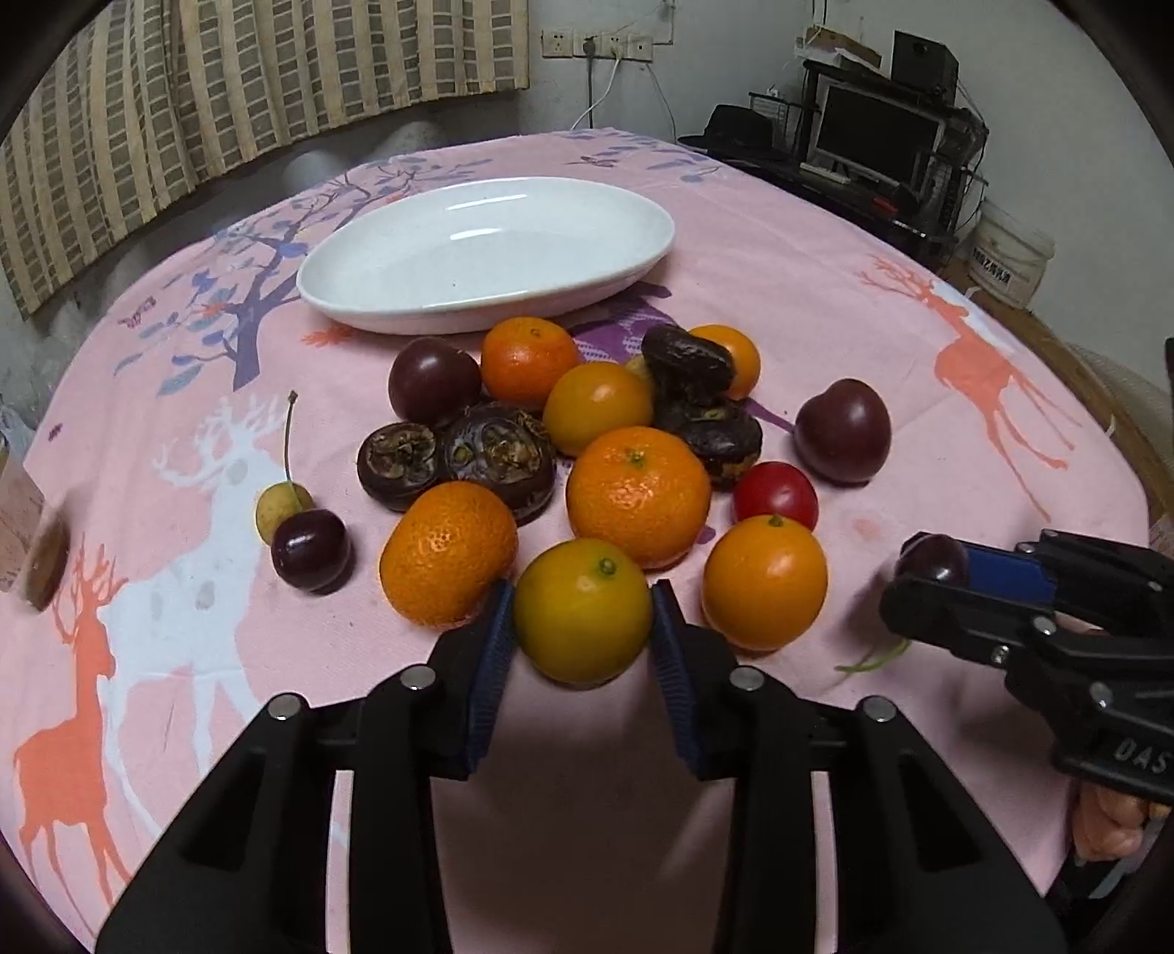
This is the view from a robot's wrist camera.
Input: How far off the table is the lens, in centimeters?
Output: The camera is at 13.1 centimetres.
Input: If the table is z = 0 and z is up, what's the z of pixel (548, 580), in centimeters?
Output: It's 3.4 centimetres up.
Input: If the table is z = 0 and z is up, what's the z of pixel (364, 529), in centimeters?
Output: It's 0.0 centimetres up.
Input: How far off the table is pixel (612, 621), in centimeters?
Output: It's 3.2 centimetres up.
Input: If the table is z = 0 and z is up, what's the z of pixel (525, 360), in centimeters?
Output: Its height is 2.5 centimetres.
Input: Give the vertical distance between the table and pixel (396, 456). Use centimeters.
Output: Its height is 1.5 centimetres.
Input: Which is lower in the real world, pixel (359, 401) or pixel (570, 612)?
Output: Pixel (359, 401) is lower.
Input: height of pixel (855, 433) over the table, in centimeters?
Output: It's 2.5 centimetres up.
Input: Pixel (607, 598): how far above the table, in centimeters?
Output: Its height is 3.4 centimetres.
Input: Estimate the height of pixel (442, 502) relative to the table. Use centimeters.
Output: Its height is 3.2 centimetres.
